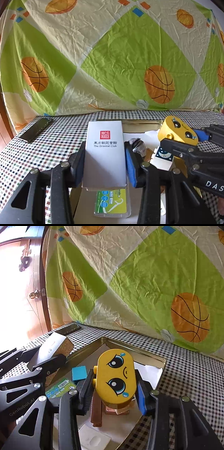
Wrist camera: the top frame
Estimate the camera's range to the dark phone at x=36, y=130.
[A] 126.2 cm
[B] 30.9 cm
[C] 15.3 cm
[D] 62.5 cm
[B] 30.9 cm
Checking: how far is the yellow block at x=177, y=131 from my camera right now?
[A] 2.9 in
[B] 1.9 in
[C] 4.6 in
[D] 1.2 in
[C] 4.6 in
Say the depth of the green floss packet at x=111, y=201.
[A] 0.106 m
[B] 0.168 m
[A] 0.106 m
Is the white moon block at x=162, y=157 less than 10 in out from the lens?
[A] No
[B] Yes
[B] Yes
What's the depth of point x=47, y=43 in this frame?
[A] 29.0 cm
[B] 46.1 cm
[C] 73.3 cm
[A] 29.0 cm
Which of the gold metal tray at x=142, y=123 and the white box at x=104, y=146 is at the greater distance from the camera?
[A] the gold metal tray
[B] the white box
[A] the gold metal tray
